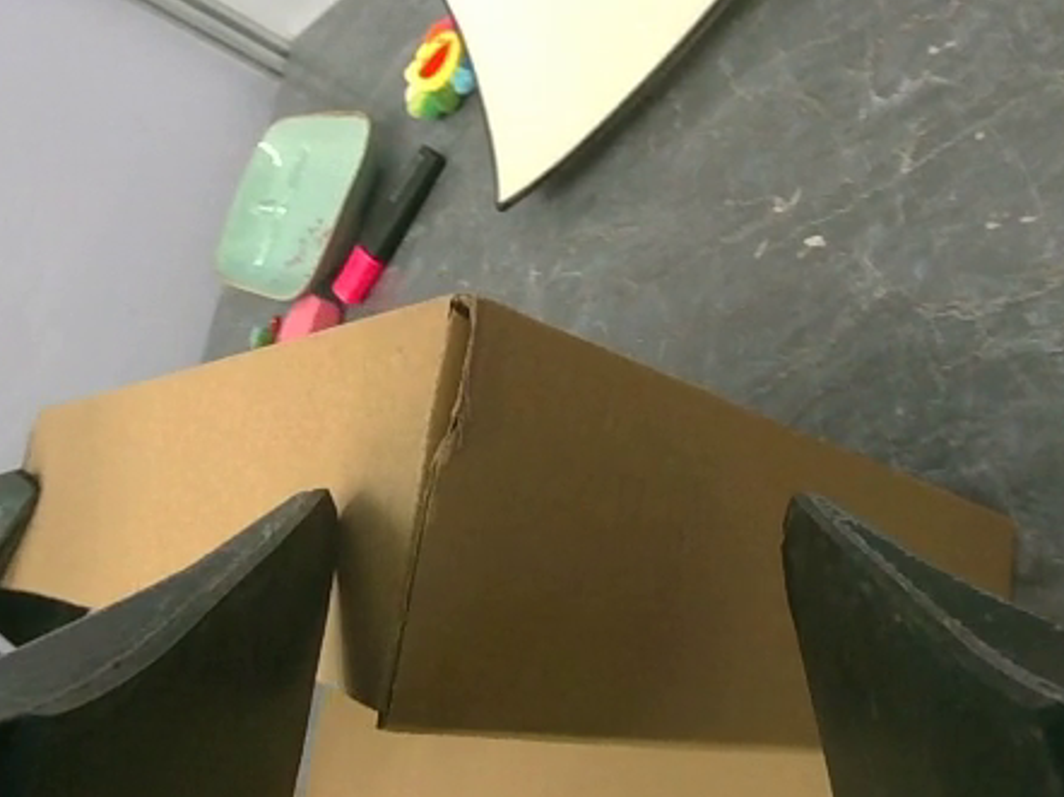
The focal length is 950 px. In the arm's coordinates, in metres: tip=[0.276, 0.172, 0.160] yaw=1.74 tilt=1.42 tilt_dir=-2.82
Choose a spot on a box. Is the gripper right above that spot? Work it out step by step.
Box: pixel (562, 603)
Where the gripper would land: (563, 514)
Gap right in the picture ≈ 0.001 m
Gap up in the picture ≈ -0.014 m
Picture right, in the arm's axes = (cos(yaw), sin(yaw)) = (cos(1.74), sin(1.74)) = (-0.168, 0.986)
Picture up, in the arm's axes = (-sin(yaw), cos(yaw)) = (-0.986, -0.168)
Move = gap right * picture right + gap up * picture up = 0.001 * (-0.168, 0.986) + (-0.014) * (-0.986, -0.168) = (0.014, 0.003) m
New position = tip + move = (0.276, 0.172) + (0.014, 0.003) = (0.290, 0.175) m
Distance to move = sqrt(0.014^2 + 0.003^2) = 0.014 m
Lined up (within 0.02 m)? 0.014 < 0.02, so yes
